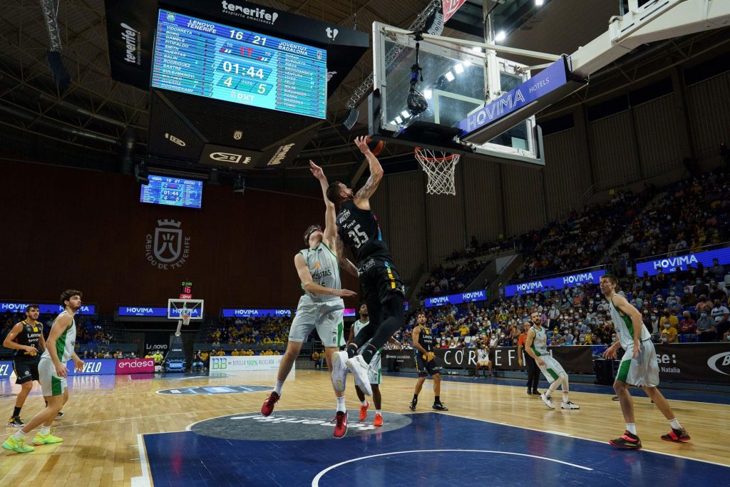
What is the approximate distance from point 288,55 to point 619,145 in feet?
66.1

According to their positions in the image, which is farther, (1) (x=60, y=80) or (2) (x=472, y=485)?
(1) (x=60, y=80)

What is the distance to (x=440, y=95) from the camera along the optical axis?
26.1 feet

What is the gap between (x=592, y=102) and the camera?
25078 mm

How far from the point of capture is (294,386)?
48.1 ft

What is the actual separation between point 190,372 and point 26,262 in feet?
41.7

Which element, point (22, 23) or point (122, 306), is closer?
point (22, 23)

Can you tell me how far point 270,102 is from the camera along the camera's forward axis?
1005 cm

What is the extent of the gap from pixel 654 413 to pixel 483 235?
895 inches

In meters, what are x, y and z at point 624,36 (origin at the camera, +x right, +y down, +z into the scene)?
(3.02, -2.41, 5.43)

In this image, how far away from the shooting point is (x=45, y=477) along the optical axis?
14.4 ft

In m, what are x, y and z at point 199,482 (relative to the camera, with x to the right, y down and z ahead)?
(-1.46, 2.11, 4.12)

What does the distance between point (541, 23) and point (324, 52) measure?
9844 mm

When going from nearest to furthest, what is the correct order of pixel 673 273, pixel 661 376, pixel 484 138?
pixel 484 138
pixel 661 376
pixel 673 273

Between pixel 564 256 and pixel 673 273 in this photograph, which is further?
pixel 564 256

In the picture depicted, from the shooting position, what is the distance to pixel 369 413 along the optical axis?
809 centimetres

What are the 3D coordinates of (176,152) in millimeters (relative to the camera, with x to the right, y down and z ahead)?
(-4644, -2247, 11484)

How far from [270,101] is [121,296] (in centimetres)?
2312

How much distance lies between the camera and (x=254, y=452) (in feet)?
17.2

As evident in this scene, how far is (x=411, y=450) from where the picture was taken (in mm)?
5309

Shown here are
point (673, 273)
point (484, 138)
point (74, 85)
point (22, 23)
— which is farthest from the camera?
point (74, 85)

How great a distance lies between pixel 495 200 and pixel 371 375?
24.2m

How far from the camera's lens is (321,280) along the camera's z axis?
5.29 meters
